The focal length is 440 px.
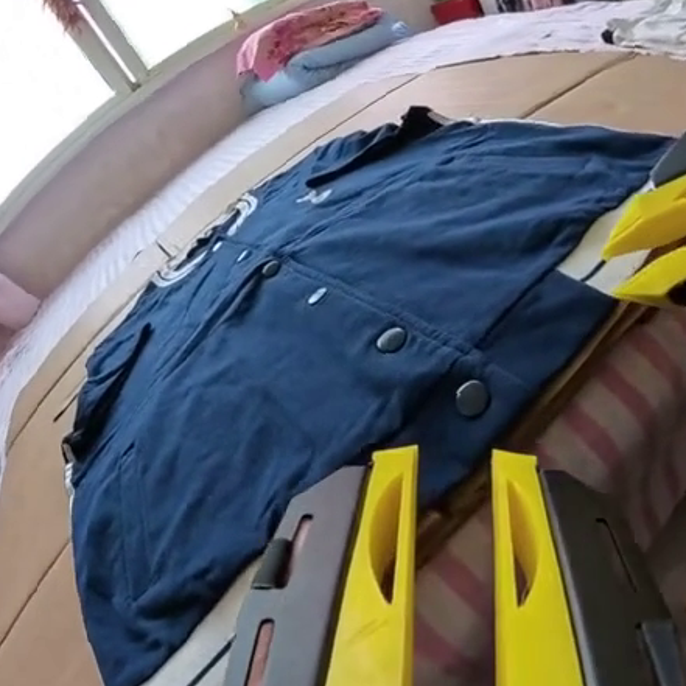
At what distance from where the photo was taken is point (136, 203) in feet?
6.810

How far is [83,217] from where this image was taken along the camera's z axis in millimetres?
1987

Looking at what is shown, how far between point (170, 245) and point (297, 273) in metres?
0.630

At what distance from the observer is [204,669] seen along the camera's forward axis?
188 millimetres

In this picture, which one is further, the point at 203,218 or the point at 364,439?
the point at 203,218

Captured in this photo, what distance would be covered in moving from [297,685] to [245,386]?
291mm

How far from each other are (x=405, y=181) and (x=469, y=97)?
310 millimetres

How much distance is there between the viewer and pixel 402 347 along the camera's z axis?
0.273 meters

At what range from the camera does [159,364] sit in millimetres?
491

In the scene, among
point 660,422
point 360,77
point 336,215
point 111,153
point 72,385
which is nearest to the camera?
point 660,422

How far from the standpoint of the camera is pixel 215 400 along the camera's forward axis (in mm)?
350

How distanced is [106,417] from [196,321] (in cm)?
15.4

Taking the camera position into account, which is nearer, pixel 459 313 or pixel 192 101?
pixel 459 313

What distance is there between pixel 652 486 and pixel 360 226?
36.1 centimetres

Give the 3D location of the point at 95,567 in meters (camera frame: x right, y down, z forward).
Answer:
(-0.203, 0.157, 0.290)

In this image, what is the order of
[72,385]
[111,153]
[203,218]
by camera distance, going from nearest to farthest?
[72,385] → [203,218] → [111,153]

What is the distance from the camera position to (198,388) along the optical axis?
38.2 cm

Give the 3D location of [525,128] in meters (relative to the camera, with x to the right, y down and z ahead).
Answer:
(0.177, -0.238, 0.422)

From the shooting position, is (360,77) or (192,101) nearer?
(360,77)

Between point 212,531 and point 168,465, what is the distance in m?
0.095

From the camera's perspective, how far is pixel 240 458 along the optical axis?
284 millimetres

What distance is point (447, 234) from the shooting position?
13.41 inches

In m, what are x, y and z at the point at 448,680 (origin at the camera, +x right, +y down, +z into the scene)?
(0.053, 0.189, 0.193)
